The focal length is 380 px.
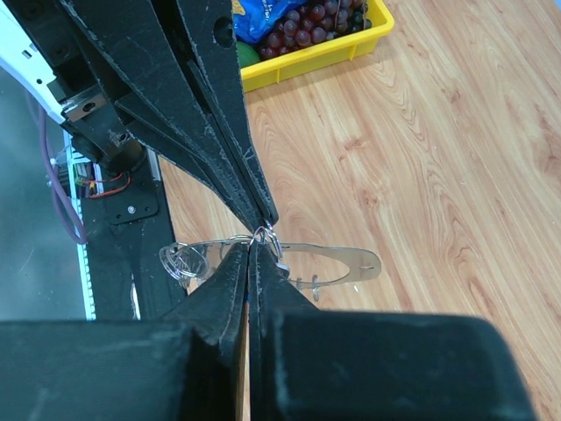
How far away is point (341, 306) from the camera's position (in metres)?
0.486

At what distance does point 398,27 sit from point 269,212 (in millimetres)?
604

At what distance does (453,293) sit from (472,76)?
0.345 metres

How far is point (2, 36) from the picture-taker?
0.336 meters

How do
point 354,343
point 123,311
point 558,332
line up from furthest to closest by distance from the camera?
point 558,332, point 123,311, point 354,343

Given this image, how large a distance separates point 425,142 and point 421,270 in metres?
0.191

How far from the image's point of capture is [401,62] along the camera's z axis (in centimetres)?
61.5

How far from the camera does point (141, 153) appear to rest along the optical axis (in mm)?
515

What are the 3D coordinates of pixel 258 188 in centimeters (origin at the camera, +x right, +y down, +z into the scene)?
(-0.9, -0.9, 14.7)

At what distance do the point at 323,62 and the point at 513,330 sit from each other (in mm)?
448

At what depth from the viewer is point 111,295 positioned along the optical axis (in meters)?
0.466

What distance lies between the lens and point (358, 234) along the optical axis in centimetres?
51.8

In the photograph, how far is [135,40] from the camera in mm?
102

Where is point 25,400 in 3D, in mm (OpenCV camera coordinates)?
(-21, 15, 29)

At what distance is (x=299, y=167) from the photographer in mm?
546

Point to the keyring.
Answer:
(337, 260)

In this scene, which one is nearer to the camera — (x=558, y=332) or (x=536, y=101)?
(x=558, y=332)

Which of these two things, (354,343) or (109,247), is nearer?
(354,343)
